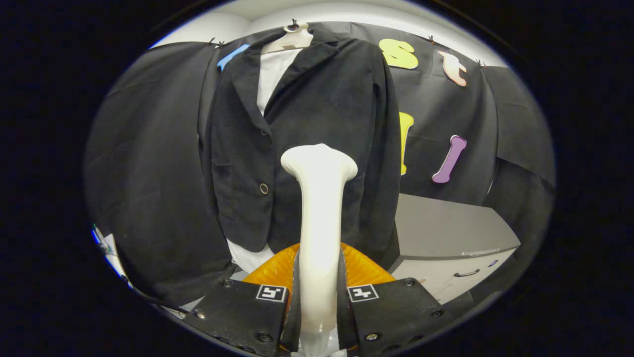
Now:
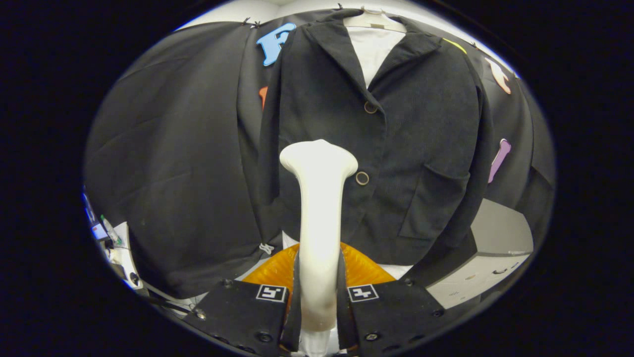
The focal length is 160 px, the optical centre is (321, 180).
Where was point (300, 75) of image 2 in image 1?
[221, 110]
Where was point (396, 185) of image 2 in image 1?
[289, 192]
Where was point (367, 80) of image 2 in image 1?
[262, 107]
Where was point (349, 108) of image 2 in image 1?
[249, 134]
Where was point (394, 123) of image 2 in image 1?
[280, 141]
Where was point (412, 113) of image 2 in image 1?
[295, 129]
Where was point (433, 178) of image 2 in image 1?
hidden
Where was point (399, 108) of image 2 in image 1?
[284, 127]
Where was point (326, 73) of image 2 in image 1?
[235, 106]
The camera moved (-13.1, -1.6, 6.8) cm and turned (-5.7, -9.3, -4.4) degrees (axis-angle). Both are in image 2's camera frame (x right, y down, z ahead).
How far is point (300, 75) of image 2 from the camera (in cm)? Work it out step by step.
In image 1: (221, 110)
Lens distortion: too large to triangulate
Estimated depth ≈ 22.4 cm
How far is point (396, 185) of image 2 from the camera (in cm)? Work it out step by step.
In image 1: (289, 192)
Lens distortion: too large to triangulate
Estimated depth ≈ 23.2 cm
